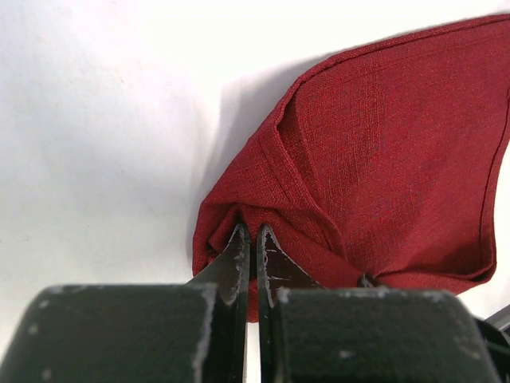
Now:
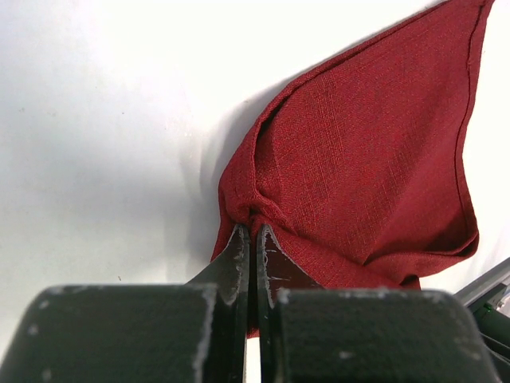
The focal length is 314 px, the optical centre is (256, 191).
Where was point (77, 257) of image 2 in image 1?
hidden
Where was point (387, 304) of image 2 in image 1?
on the gripper
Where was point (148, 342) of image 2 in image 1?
on the gripper
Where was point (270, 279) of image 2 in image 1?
on the gripper
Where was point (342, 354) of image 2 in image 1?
on the gripper
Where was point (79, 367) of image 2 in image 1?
on the gripper
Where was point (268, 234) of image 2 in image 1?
on the gripper
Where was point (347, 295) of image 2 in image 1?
on the gripper
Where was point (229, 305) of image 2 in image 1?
on the gripper
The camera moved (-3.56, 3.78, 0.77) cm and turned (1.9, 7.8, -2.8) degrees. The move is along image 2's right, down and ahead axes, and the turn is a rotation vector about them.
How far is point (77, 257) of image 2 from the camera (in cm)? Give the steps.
In image 1: hidden, so can't triangulate
Depth ≈ 11.6 cm
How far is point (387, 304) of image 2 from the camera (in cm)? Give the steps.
In image 1: it moves with the camera, so can't triangulate
Depth ≈ 3.4 cm
